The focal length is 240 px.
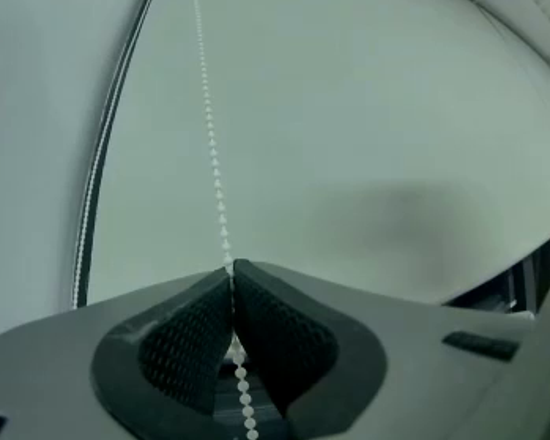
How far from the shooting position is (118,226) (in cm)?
21.4

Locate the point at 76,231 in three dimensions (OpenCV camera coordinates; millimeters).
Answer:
(-217, 26, 216)

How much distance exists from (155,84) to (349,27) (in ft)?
1.308

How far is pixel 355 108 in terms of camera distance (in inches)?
12.77

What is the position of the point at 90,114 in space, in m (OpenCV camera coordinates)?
(-0.223, -0.118, 0.214)

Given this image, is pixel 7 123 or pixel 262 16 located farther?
pixel 262 16

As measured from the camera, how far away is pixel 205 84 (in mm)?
263

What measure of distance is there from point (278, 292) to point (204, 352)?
3.8 cm

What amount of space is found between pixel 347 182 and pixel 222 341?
0.793 ft

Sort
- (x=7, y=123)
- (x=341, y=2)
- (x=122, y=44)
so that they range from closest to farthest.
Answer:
(x=7, y=123) → (x=122, y=44) → (x=341, y=2)

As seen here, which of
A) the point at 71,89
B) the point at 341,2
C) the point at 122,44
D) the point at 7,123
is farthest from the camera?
the point at 341,2

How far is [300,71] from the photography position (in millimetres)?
311

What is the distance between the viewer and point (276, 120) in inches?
11.15

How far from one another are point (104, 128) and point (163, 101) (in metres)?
0.082

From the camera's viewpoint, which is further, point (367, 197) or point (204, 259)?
point (367, 197)

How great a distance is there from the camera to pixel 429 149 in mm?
354

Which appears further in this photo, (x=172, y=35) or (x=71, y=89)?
(x=172, y=35)

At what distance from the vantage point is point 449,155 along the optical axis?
36.7cm

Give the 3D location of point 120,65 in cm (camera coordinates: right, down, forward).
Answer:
(-21.8, -21.2, 24.3)

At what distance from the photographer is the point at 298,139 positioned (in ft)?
0.941

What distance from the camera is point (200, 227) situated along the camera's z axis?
0.778 feet

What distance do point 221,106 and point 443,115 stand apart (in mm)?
412

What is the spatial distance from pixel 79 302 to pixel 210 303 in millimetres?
210
